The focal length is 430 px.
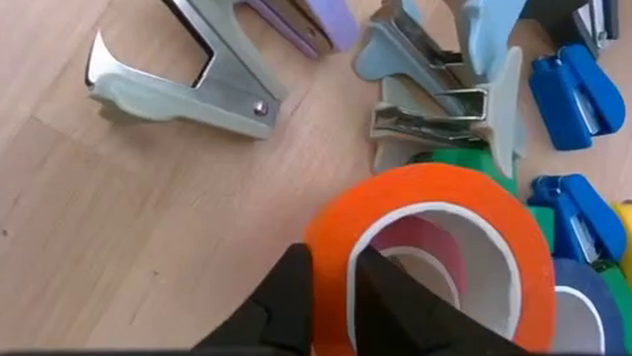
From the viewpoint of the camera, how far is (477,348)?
2.35 inches

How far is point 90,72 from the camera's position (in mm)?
104

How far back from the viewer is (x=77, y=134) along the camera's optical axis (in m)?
0.12

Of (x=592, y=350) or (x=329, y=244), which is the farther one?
(x=592, y=350)

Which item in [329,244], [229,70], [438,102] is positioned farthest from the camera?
[438,102]

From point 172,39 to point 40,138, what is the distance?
1.93 inches

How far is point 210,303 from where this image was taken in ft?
0.43

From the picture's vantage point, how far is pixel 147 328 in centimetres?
12.5

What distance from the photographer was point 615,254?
0.548ft

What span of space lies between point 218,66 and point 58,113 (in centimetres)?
4.9

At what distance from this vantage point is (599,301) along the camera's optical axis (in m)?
0.15

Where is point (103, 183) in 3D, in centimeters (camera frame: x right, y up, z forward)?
(-6.3, -0.2, 12.4)

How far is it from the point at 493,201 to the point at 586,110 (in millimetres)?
90

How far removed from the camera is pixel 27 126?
0.12 metres

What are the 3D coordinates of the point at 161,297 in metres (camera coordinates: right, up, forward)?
(-0.047, -0.036, 0.127)

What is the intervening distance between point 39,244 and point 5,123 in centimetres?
3.5

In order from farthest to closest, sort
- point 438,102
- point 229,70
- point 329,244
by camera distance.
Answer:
point 438,102 → point 229,70 → point 329,244

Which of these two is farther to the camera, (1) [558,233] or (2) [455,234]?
(1) [558,233]

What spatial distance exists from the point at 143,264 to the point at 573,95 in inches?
6.53

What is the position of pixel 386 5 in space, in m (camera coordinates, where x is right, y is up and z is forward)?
(0.023, 0.056, 0.144)

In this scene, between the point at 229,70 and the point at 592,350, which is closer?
the point at 229,70

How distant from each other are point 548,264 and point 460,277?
2.3 centimetres

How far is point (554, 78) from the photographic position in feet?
0.56
